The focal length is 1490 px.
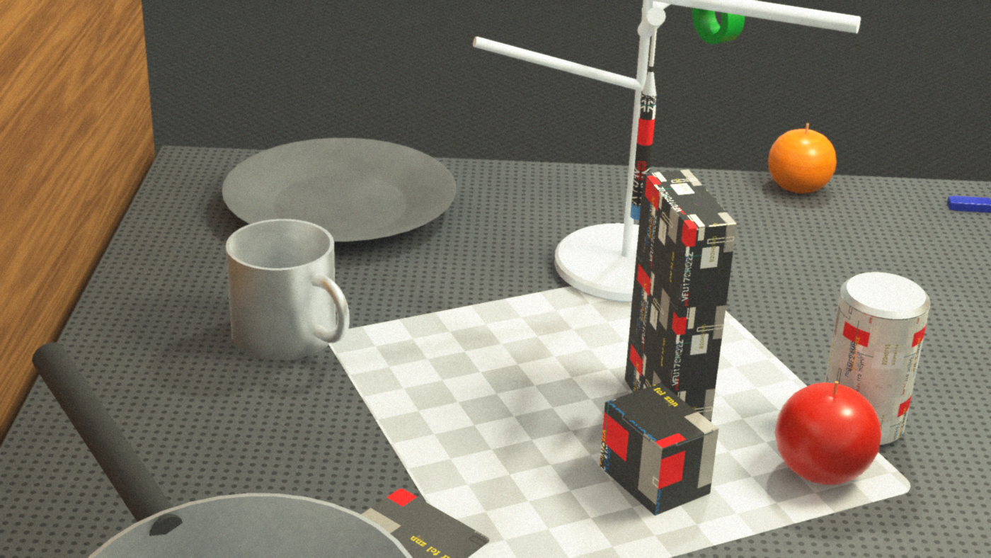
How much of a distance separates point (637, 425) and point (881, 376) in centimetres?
19.7

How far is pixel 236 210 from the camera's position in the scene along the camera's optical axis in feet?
4.634

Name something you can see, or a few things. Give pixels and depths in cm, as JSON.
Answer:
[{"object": "card", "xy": [425, 527], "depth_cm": 104.8}]

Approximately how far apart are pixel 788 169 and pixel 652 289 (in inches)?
16.64

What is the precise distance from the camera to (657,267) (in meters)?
1.121

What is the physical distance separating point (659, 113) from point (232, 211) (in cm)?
236.5

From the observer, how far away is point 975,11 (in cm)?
439.0

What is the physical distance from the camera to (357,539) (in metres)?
0.885

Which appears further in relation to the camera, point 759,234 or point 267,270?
point 759,234

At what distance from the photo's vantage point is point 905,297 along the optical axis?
110.9 cm

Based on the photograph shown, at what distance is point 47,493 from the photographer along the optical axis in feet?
3.511

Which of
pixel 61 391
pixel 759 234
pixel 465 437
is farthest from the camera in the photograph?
pixel 759 234

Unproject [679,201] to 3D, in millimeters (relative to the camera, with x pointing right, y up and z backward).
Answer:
(134, 56, -1089)

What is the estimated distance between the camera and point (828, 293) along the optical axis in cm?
135.7

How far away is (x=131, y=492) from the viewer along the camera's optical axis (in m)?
0.889

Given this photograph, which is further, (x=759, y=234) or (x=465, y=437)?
(x=759, y=234)

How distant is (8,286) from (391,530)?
0.365 meters

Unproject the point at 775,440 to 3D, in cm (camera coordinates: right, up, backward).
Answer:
(21.6, -12.5, -115.5)
